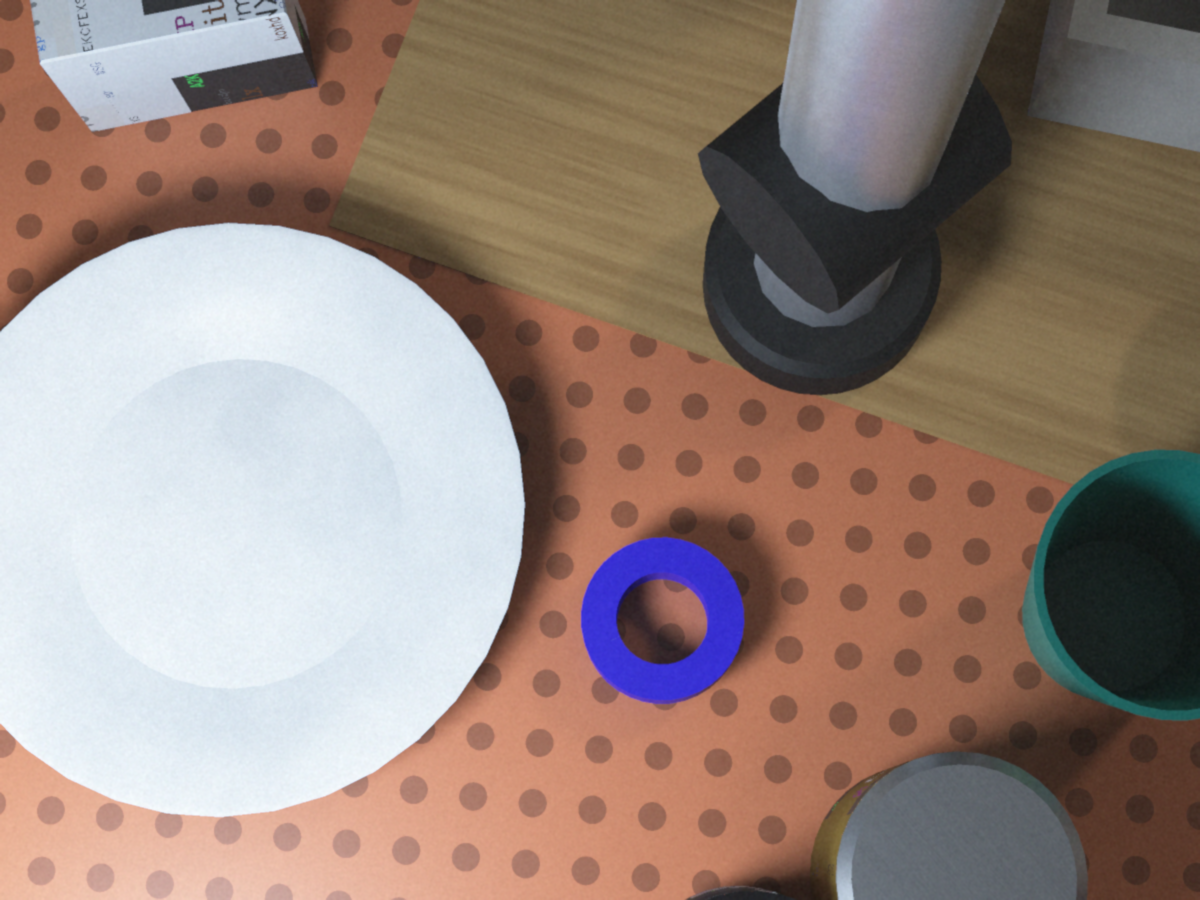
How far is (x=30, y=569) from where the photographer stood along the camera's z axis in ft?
2.43

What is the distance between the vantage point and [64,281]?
0.74 m

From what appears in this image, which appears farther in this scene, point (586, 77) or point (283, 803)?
point (586, 77)

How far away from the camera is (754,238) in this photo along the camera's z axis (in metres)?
0.64

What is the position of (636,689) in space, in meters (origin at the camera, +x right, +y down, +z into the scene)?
(0.012, 0.082, 0.718)

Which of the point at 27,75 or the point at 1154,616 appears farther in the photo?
the point at 27,75

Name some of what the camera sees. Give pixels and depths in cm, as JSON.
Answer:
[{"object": "plate", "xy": [244, 519], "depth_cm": 74.7}, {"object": "box", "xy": [170, 54], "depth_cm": 72.7}]

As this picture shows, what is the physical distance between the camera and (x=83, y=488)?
75.1cm

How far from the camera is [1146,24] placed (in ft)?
2.29

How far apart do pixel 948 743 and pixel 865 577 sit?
0.06 meters

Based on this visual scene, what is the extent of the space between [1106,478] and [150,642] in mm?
333

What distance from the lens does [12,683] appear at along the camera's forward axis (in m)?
0.72

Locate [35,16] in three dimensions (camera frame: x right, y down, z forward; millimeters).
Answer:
(-192, -148, 715)

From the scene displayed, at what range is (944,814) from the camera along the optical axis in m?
0.62

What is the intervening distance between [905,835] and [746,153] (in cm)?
20.5

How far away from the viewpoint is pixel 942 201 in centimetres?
60.6

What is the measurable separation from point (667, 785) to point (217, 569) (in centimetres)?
17.6
